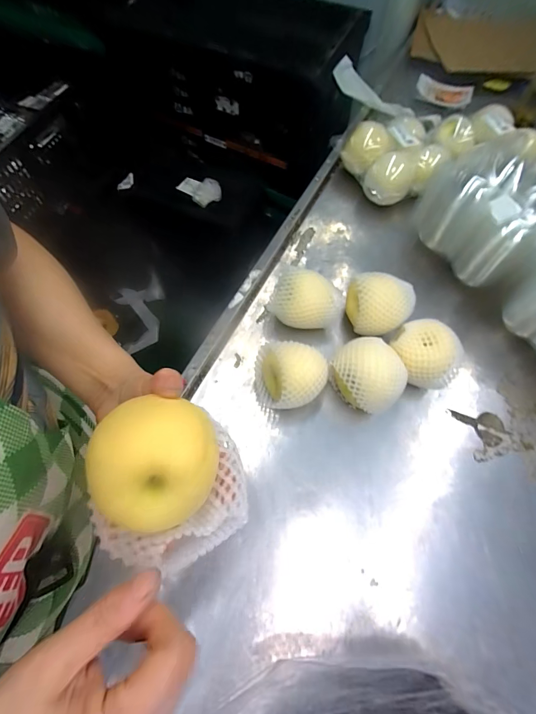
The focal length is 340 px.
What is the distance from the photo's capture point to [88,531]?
0.34 metres

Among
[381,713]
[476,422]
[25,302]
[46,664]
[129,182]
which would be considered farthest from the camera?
[129,182]

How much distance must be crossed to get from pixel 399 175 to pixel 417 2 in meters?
0.94

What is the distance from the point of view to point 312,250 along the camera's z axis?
64.9 centimetres

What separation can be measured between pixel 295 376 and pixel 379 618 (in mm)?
310

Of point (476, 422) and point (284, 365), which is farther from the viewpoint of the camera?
point (476, 422)

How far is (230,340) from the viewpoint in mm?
557

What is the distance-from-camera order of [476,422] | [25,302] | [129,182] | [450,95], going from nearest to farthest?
[25,302] < [476,422] < [450,95] < [129,182]

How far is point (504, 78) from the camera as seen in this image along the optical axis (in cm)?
84.4

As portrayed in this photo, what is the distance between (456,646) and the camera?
396 millimetres

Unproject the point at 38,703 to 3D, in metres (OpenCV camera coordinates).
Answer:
(-0.104, 0.158, 0.158)

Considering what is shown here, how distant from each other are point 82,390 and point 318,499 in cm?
33.5

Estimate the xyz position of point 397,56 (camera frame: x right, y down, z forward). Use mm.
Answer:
(416, -968, 1058)

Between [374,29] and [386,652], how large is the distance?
1.52m

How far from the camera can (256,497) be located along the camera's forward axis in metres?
0.47

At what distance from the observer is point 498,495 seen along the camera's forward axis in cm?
46.8

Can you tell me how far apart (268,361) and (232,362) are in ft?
0.30

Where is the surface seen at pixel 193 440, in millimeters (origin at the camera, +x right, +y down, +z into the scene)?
(-45, 50, 205)

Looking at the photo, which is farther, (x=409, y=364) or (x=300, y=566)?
(x=409, y=364)

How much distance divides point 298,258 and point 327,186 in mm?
202

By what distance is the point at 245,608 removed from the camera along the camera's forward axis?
0.42 meters

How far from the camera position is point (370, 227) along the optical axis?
678mm

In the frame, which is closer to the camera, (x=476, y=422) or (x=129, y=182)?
(x=476, y=422)
